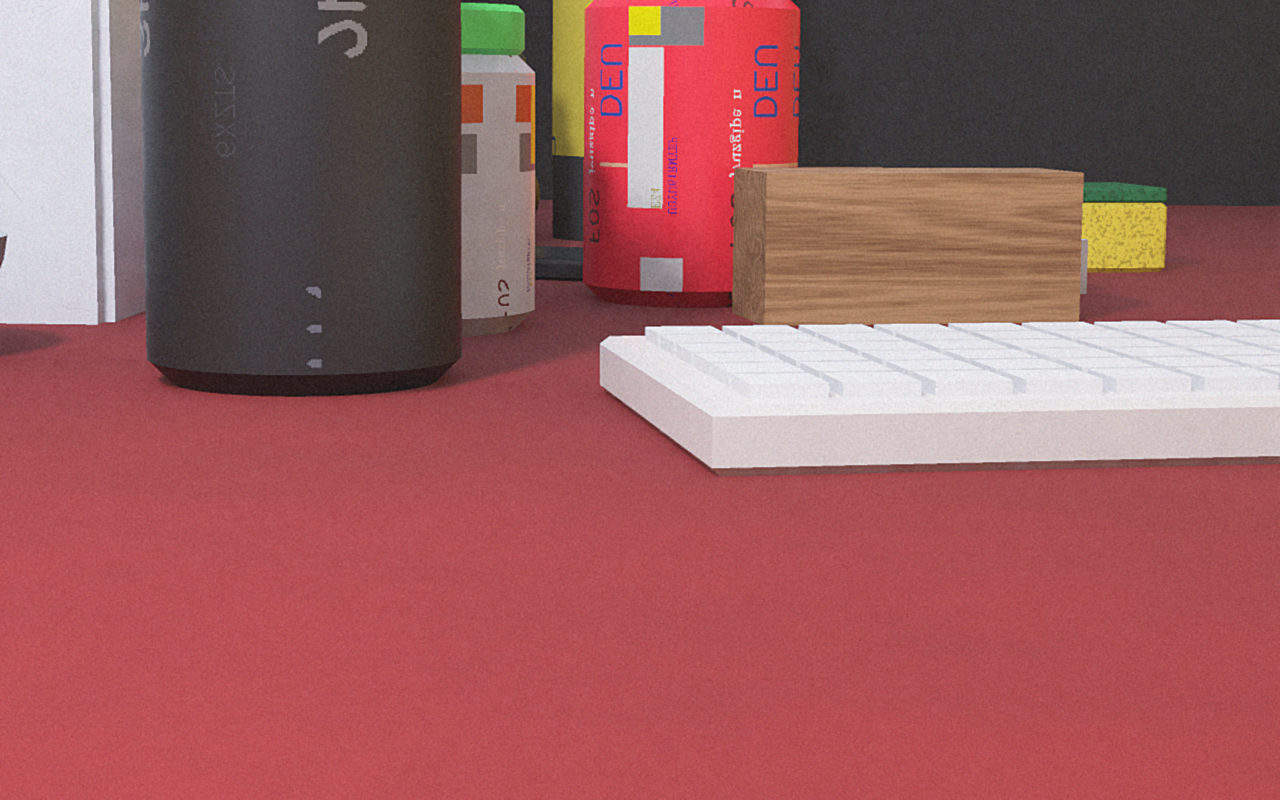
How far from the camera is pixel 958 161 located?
1526mm

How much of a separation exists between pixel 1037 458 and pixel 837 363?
53 millimetres

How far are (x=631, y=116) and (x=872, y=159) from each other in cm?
73.8

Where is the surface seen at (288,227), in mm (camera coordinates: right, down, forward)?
(-83, -41, 569)

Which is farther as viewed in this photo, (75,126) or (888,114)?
(888,114)

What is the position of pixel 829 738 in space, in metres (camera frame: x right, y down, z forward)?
(0.022, 0.040, 0.283)

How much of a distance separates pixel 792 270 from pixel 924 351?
0.223m

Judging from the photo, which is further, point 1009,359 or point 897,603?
point 1009,359

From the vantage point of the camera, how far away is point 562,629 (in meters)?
0.337

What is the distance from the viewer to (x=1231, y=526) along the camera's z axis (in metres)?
0.420

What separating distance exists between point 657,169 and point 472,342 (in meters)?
0.130

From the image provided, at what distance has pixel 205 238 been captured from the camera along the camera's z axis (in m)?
0.574

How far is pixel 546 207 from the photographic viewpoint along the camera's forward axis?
144.4 cm

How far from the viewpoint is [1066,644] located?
331 millimetres

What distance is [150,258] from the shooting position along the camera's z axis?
592 mm

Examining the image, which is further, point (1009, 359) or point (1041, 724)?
point (1009, 359)

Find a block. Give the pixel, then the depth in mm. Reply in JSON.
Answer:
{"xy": [906, 245], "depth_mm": 762}

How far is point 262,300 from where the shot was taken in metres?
0.571
